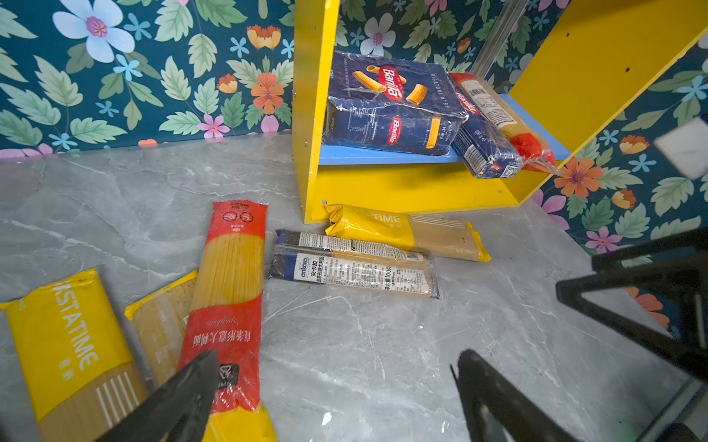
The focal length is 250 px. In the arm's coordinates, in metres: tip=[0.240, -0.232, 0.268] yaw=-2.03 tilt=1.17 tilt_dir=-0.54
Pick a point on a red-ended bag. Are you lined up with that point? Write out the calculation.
Red-ended bag: at (229, 286)
Going straight down, the gripper lands at: (298, 419)
Gap right in the picture ~ -0.103 m
Gap up in the picture ~ 0.127 m
Picture right, in the arm's axes = (cos(yaw), sin(yaw)) = (cos(-2.03), sin(-2.03)) = (-0.443, -0.896)
Picture up, in the arm's axes = (-sin(yaw), cos(yaw)) = (0.896, -0.443)
Move = gap right * picture right + gap up * picture up = -0.103 * (-0.443, -0.896) + 0.127 * (0.896, -0.443) = (0.159, 0.036) m
Target = tip + move = (0.240, -0.232) + (0.159, 0.036) = (0.399, -0.196) m
Length of the move = sqrt(0.159**2 + 0.036**2) = 0.163 m
Lined up (within 0.02 m)? 0.163 >= 0.02, so no
